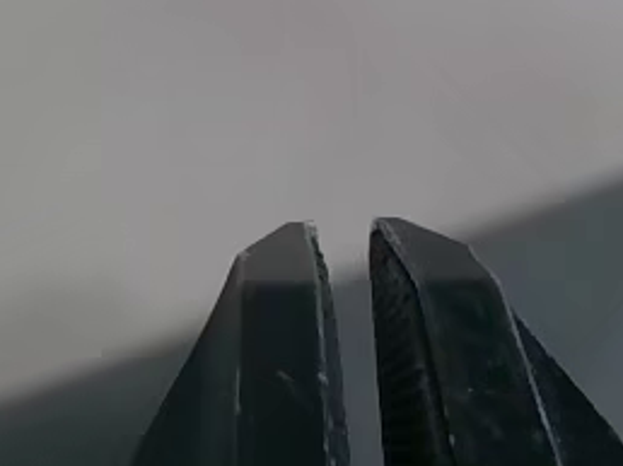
Question: From the camera, how far is the surface at (233, 317)?
Answer: 3.0 in

Question: Is it more than 2 in from the camera to the surface at (293, 375)?
Answer: yep

Question: Work out how far the surface at (295, 438) is from the camera's viewpoint.
Answer: 2.6 in

